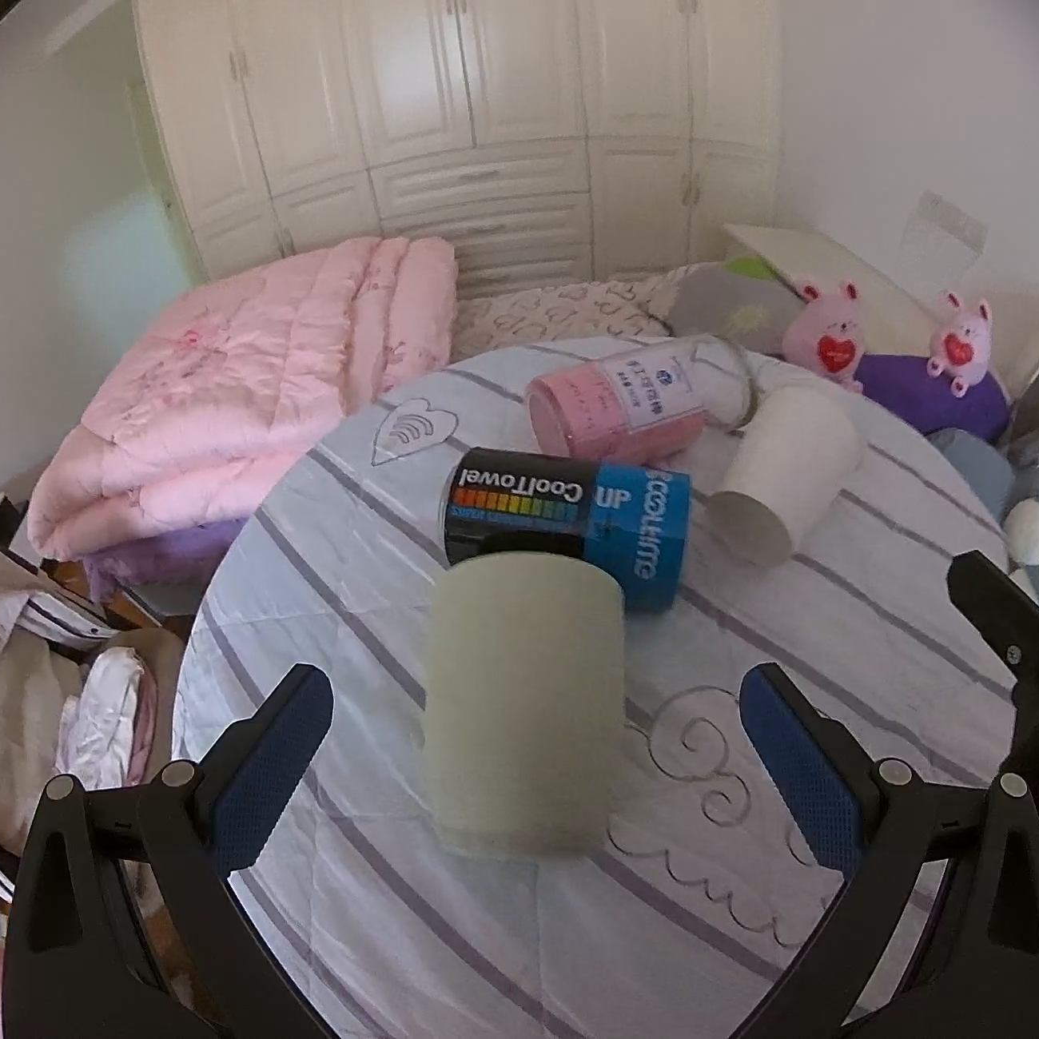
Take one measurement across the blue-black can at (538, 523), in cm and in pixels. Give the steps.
Physical size ≈ 10.4 cm
Opposite edges: (445, 510), (685, 545)
Size in the image = √((685 - 445)² + (545 - 510)²) = 243 px
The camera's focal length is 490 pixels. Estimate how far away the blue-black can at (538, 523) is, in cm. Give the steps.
Depth = focal length · physical size / size in the image = 490 · 10.4 / 243 = 21.0 cm
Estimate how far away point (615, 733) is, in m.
0.156
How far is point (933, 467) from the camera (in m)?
0.274
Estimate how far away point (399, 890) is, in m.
0.155
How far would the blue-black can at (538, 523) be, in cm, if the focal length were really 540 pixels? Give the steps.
Depth = focal length · physical size / size in the image = 540 · 10.4 / 243 = 23.1 cm
